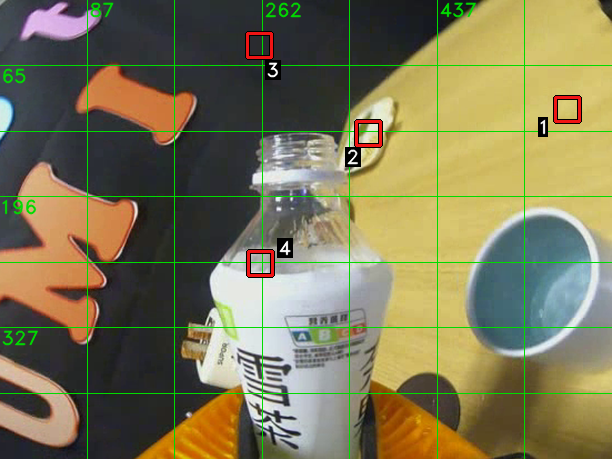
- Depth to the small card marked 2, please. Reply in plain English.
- From the look of it, the small card marked 2 is 686 mm from the camera.
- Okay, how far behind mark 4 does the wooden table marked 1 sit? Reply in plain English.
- In this image, the wooden table marked 1 is behind mark 4 by roughly 188 mm.
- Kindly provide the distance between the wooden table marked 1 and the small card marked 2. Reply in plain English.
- Measured in 3D, the distance from the wooden table marked 1 to the small card marked 2 is 437 mm.
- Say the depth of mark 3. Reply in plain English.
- From the viewpoint of this photo, mark 3 is 892 mm away.
